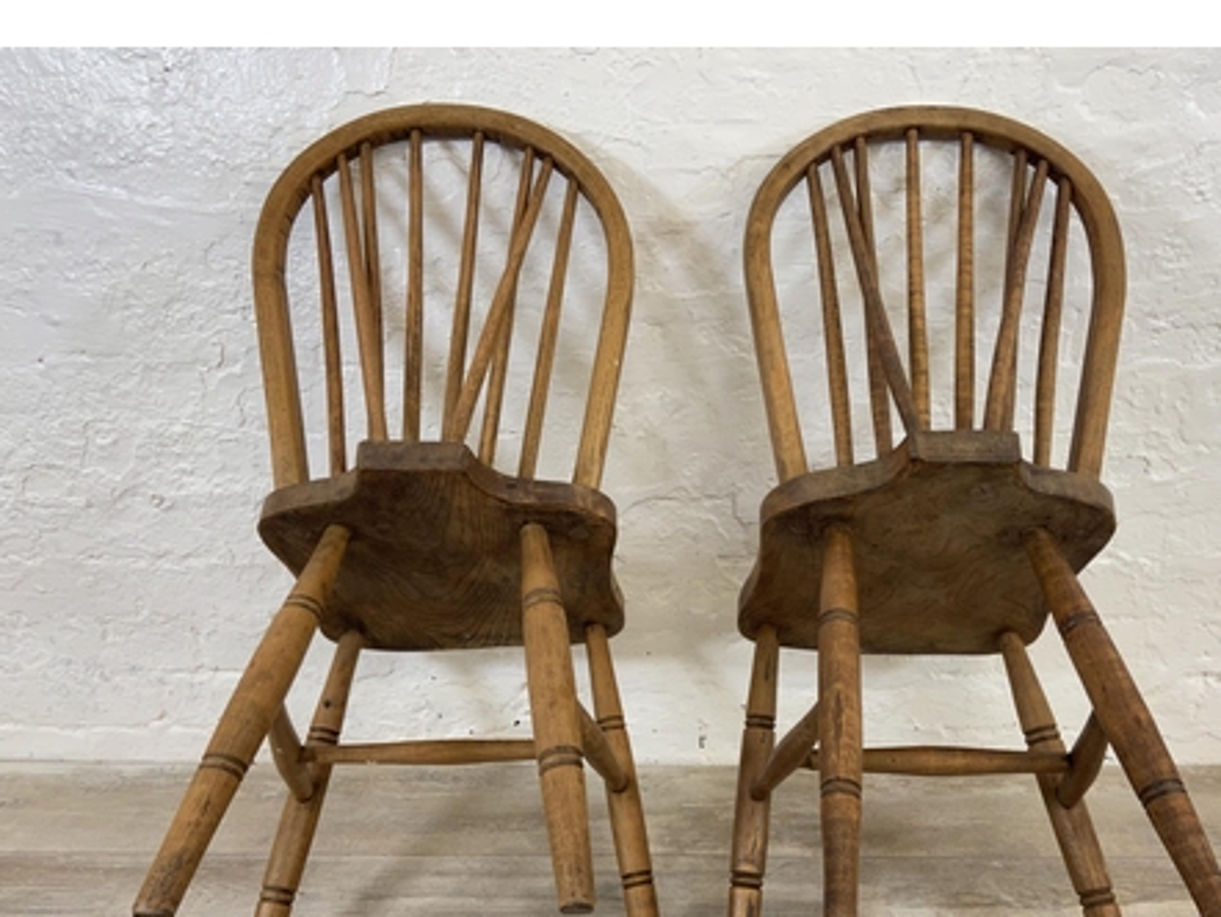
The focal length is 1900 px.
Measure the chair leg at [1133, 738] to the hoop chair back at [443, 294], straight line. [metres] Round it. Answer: Roughly 0.9 metres.
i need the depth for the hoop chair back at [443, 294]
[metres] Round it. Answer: Roughly 2.0 metres.
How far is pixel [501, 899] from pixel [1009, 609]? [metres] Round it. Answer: They're about 0.6 metres apart.
